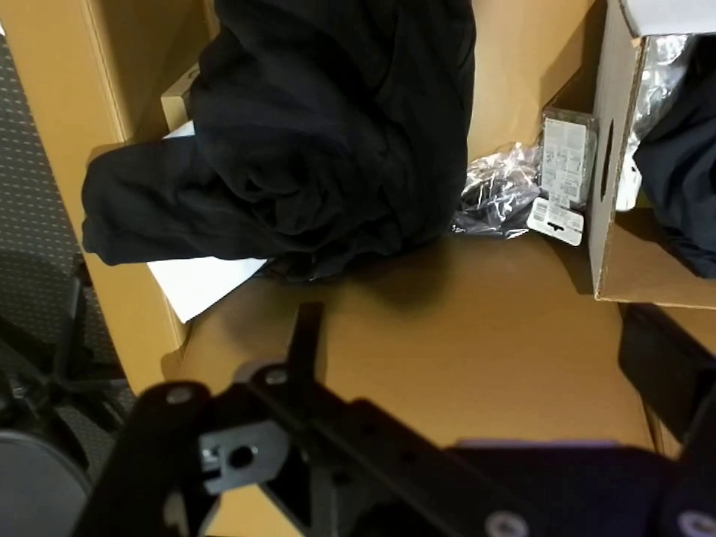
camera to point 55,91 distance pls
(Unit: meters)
0.567 m

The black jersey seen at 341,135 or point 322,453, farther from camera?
the black jersey seen at 341,135

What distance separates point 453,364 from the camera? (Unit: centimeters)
67.4 cm

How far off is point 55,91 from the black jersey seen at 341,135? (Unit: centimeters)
29.4 cm

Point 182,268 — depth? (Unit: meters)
0.666 m

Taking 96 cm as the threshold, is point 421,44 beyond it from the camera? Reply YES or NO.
NO

